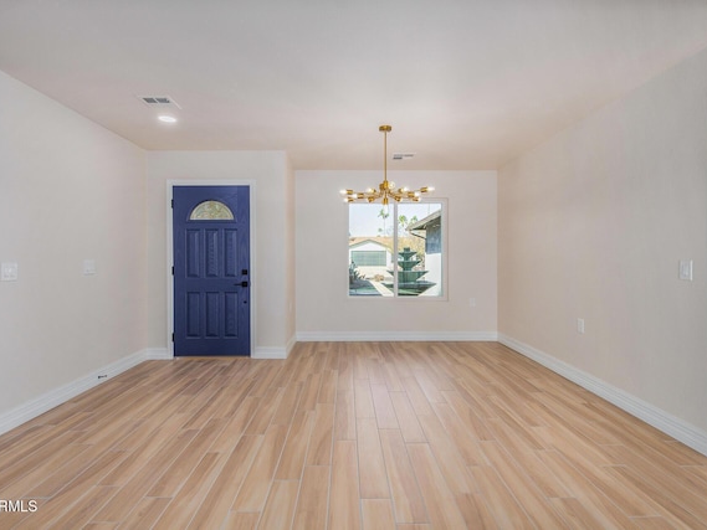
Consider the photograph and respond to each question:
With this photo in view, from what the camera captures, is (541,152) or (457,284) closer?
(541,152)

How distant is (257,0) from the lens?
6.72ft

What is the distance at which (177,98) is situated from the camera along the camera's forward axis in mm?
3222

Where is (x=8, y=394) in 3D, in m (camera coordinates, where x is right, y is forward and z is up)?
(-2.60, 2.79, -0.97)

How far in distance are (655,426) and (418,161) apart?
12.8 ft

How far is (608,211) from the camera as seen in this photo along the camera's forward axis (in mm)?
3440

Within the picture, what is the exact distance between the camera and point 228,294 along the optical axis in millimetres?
4838

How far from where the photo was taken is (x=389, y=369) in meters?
4.37

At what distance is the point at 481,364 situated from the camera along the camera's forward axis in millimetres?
4620

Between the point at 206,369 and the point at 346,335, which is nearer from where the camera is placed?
the point at 206,369

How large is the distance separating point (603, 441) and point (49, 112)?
507 cm

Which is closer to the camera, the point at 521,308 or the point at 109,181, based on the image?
the point at 109,181

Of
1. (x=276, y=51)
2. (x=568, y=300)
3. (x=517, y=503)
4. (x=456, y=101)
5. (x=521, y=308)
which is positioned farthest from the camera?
(x=521, y=308)

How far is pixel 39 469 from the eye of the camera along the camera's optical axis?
88.7 inches

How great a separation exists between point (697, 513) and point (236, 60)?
374cm

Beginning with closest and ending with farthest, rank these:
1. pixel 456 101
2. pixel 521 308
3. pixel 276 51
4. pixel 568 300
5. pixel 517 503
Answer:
pixel 517 503, pixel 276 51, pixel 456 101, pixel 568 300, pixel 521 308

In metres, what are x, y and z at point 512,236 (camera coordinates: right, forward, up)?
(2.27, 5.44, 0.41)

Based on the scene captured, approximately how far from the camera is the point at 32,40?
236 cm

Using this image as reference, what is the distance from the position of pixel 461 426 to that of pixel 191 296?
11.8 ft

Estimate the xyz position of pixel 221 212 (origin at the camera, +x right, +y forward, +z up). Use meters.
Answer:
(-1.71, 4.87, 0.68)

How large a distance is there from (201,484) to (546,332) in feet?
13.1

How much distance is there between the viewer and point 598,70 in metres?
2.80

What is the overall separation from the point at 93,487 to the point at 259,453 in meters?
0.91
